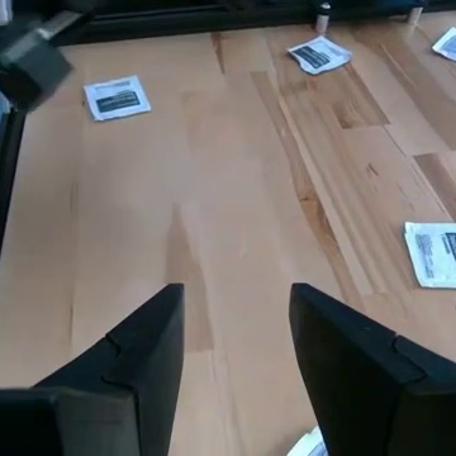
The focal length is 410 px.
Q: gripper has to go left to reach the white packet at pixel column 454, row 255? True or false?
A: False
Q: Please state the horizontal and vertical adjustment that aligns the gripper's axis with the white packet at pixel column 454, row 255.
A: Move the gripper 15.3 centimetres right and 5.5 centimetres down.
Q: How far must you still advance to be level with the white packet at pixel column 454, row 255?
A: I'd say 14.8 centimetres.
